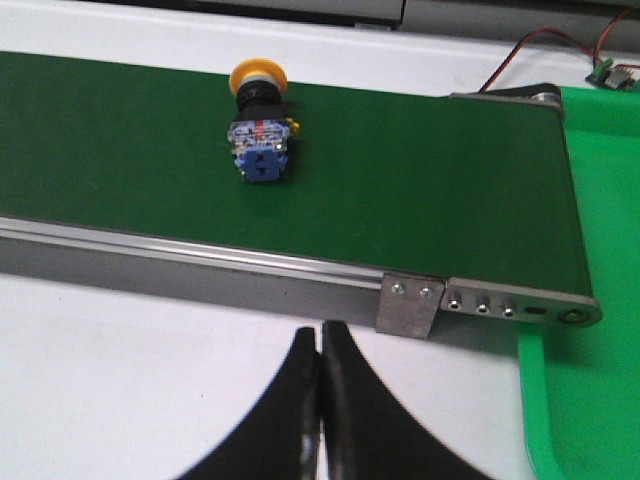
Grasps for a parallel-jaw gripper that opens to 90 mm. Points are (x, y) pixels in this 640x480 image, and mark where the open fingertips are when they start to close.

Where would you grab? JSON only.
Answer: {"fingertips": [[223, 134], [303, 126]]}

